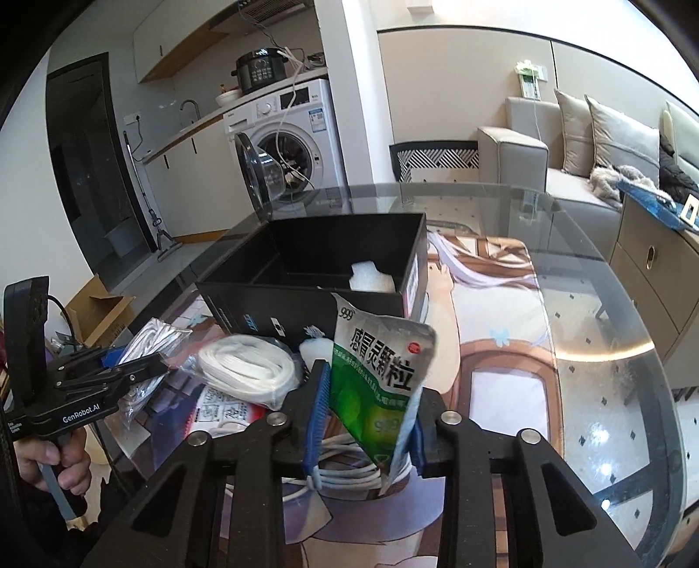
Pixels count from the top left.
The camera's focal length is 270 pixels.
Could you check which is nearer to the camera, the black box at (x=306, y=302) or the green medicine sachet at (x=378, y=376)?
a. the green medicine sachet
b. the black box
a
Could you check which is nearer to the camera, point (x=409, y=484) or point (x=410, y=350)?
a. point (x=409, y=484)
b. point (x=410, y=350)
b
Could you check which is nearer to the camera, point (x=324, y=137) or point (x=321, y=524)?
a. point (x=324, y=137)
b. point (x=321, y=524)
b
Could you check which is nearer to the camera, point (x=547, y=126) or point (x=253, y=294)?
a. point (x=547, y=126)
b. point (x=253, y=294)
b
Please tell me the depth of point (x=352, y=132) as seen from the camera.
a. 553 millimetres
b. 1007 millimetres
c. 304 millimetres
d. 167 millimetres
b
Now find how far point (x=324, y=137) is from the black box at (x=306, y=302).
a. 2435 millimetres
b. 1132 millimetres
b
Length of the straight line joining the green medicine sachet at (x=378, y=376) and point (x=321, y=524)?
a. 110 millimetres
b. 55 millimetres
a
